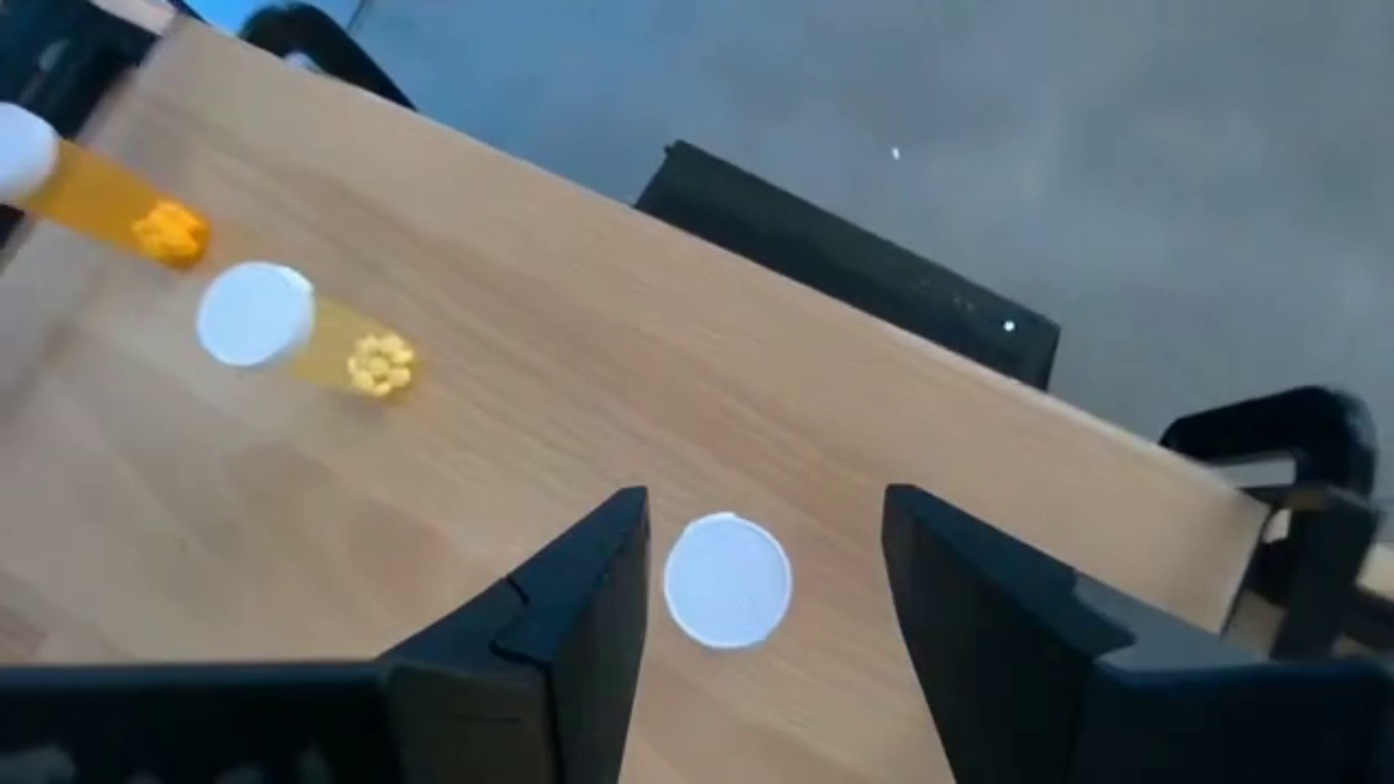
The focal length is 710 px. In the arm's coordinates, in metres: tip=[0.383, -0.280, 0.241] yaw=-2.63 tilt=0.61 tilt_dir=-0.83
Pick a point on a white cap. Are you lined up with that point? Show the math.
White cap: at (728, 576)
Spot straight below the gripper: (802, 534)
Gap right in the picture ≈ -0.013 m
Gap up in the picture ≈ -0.010 m
Picture right, in the arm's axes = (cos(yaw), sin(yaw)) = (cos(-2.63), sin(-2.63)) = (-0.872, -0.490)
Picture up, in the arm's axes = (-sin(yaw), cos(yaw)) = (0.490, -0.872)
Move = gap right · picture right + gap up · picture up = -0.013 · (-0.872, -0.490) + (-0.010) · (0.490, -0.872) = (0.006, 0.015) m
Target = tip + move = (0.383, -0.280) + (0.006, 0.015) = (0.389, -0.265) m
Distance to move = √(0.006² + 0.015²) = 0.016 m
Lined up (within 0.02 m)? 0.016 < 0.02, so yes
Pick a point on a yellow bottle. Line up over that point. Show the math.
Yellow bottle: at (70, 186)
Spot straight below the gripper: (802, 534)
Gap right in the picture ≈ -0.201 m
Gap up in the picture ≈ 0.096 m
Picture right, in the arm's axes = (cos(yaw), sin(yaw)) = (cos(-2.63), sin(-2.63)) = (-0.872, -0.490)
Picture up, in the arm's axes = (-sin(yaw), cos(yaw)) = (0.490, -0.872)
Move = gap right · picture right + gap up · picture up = -0.201 · (-0.872, -0.490) + 0.096 · (0.490, -0.872) = (0.222, 0.015) m
Target = tip + move = (0.383, -0.280) + (0.222, 0.015) = (0.605, -0.265) m
Distance to move = √(0.222² + 0.015²) = 0.223 m
Lined up already (within 0.02 m)? 0.223 ≥ 0.02, so no
